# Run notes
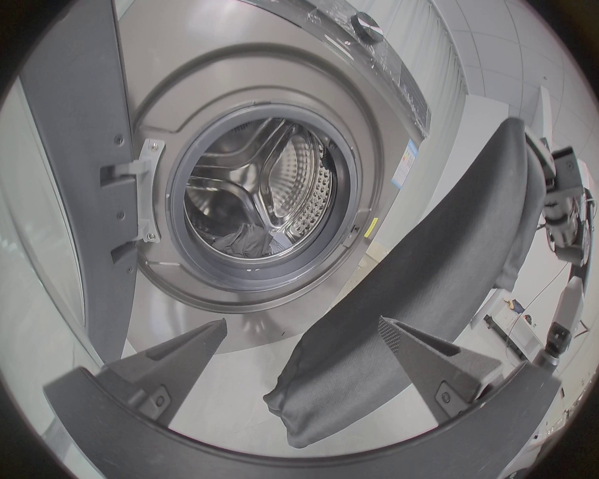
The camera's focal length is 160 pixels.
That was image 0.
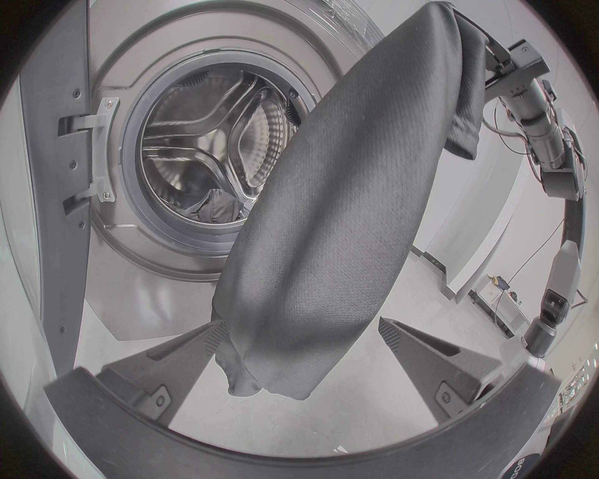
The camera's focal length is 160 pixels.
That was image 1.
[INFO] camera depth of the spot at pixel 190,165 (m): 0.394
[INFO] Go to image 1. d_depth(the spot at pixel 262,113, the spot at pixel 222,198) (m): 0.070
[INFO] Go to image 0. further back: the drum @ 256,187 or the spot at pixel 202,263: drum @ 256,187
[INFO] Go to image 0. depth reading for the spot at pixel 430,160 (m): 1.367
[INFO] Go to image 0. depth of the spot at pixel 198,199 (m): 0.432
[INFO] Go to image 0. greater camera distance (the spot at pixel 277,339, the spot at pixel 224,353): spot at pixel 277,339
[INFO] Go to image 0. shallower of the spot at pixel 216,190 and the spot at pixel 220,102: spot at pixel 220,102
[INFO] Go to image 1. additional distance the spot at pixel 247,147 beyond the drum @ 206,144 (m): 0.077
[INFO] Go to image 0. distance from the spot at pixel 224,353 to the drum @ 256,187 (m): 0.527
